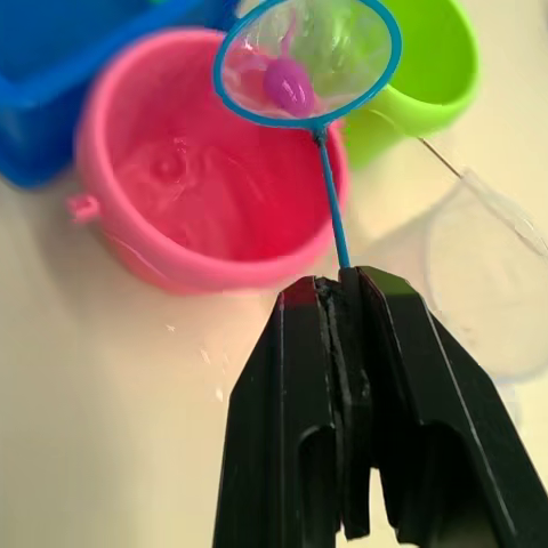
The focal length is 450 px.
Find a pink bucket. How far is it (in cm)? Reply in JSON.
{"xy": [208, 200], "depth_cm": 25.4}
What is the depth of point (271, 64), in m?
0.176
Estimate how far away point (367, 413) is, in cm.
6.3
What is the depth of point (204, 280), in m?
0.177
